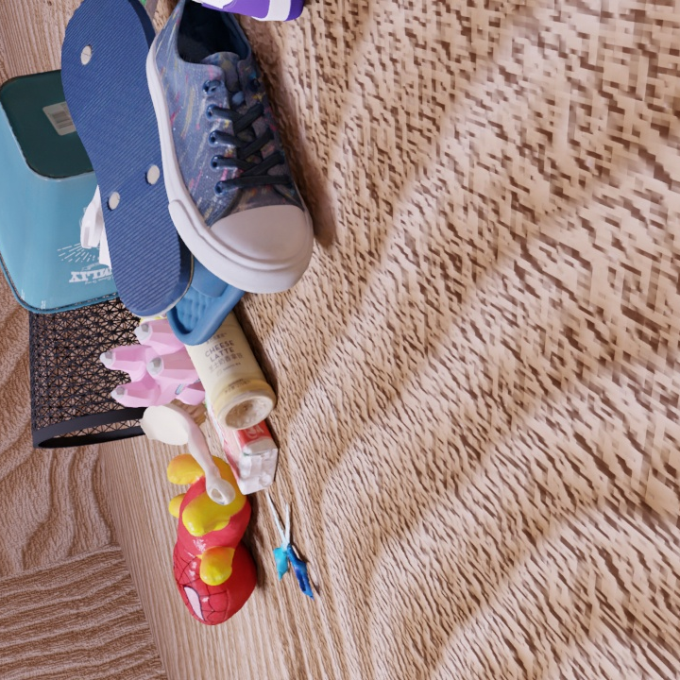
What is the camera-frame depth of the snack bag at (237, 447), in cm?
85.4
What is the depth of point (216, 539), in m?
0.961
